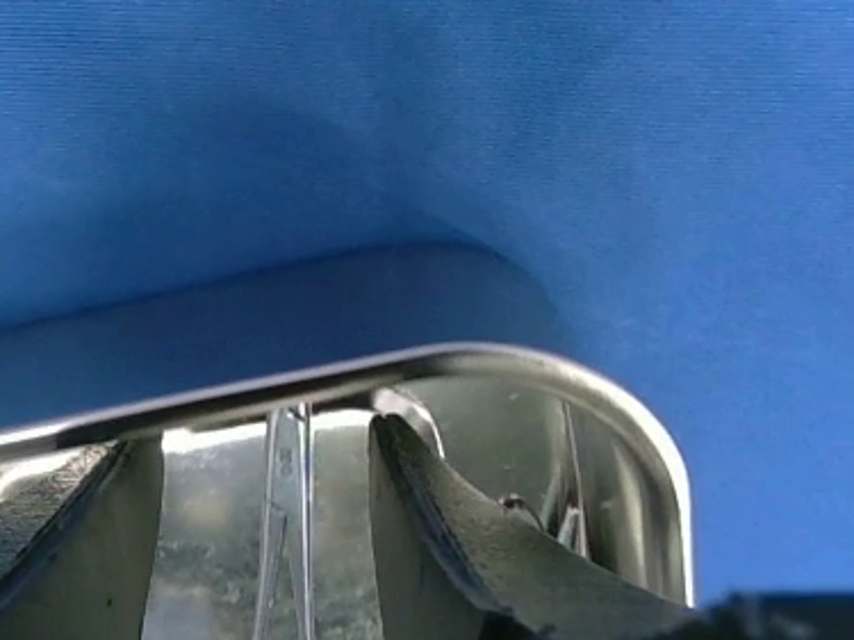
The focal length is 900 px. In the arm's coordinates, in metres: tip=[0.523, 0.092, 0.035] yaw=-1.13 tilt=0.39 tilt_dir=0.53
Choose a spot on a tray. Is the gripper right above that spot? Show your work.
Tray: pixel (554, 367)
Spot straight below the gripper: (274, 384)
Gap right in the image ≈ 0.037 m
Gap up in the image ≈ 0.030 m
Image right, in the arm's axes = (cos(yaw), sin(yaw)) = (cos(-1.13), sin(-1.13)) = (0.427, -0.904)
Image up, in the arm's axes = (-sin(yaw), cos(yaw)) = (0.904, 0.427)
Move = gap right × image right + gap up × image up = 0.037 × (0.427, -0.904) + 0.030 × (0.904, 0.427) = (0.043, -0.021) m
Target = tip + move = (0.523, 0.092) + (0.043, -0.021) = (0.566, 0.071) m
Length of the move = √(0.043² + (-0.021)²) = 0.048 m
Lined up (within 0.02 m)? 0.048 ≥ 0.02, so no
